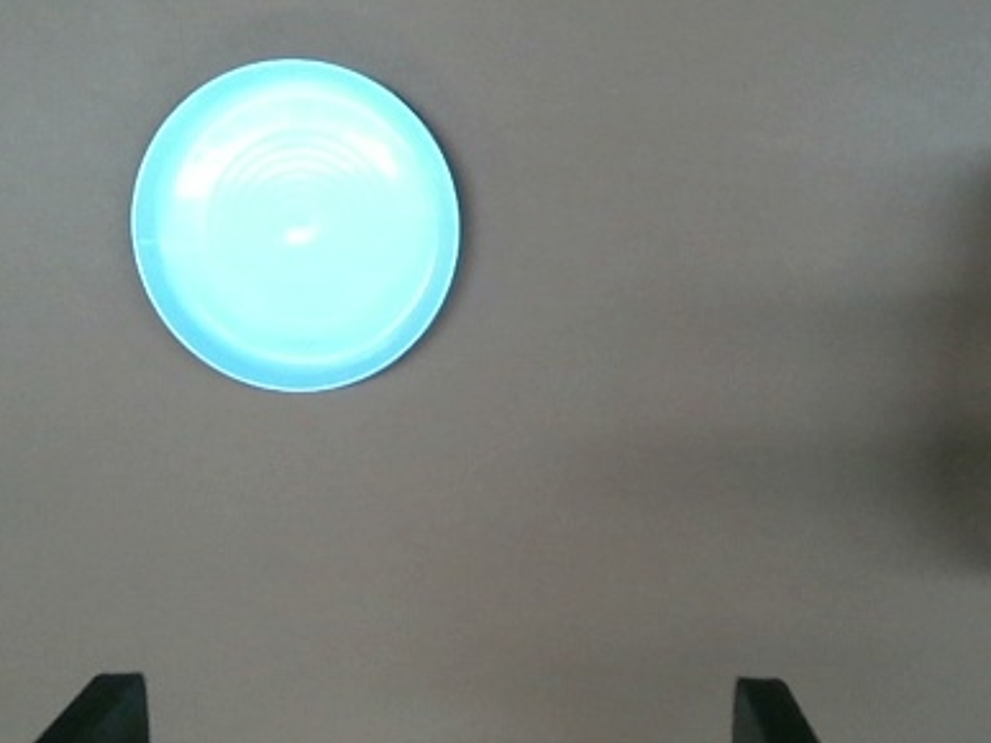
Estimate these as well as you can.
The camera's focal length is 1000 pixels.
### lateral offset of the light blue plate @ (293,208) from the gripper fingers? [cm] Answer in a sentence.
Centering the tool tip on the light blue plate @ (293,208) calls for a sideways translation of 11.1 cm to the left.

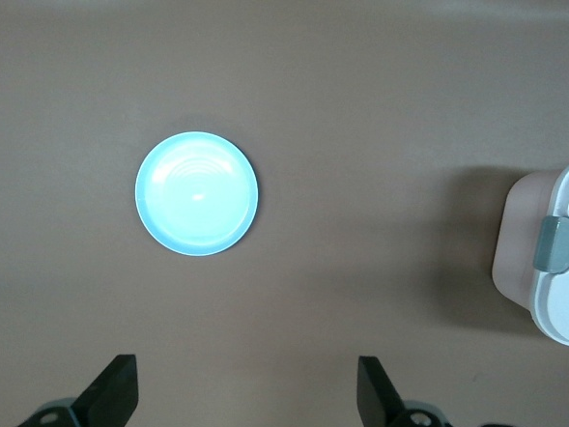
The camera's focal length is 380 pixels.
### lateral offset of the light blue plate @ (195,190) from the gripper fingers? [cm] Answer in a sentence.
Centering the tool tip on the light blue plate @ (195,190) calls for a sideways translation of 10.6 cm to the left.

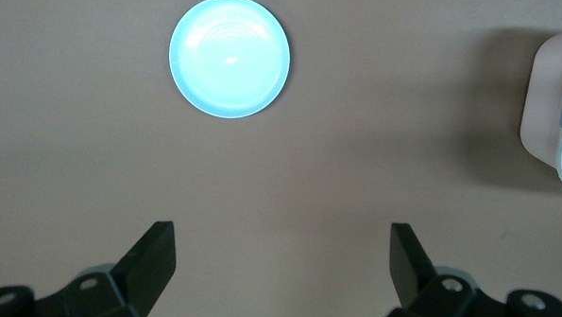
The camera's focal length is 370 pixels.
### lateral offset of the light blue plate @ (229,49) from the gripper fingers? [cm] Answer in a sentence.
Centering the tool tip on the light blue plate @ (229,49) calls for a sideways translation of 10.8 cm to the left.

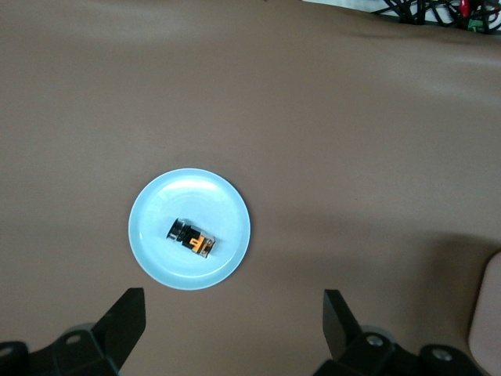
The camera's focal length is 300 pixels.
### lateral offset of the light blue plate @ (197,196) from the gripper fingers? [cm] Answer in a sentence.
Centering the tool tip on the light blue plate @ (197,196) calls for a sideways translation of 7.7 cm to the left.

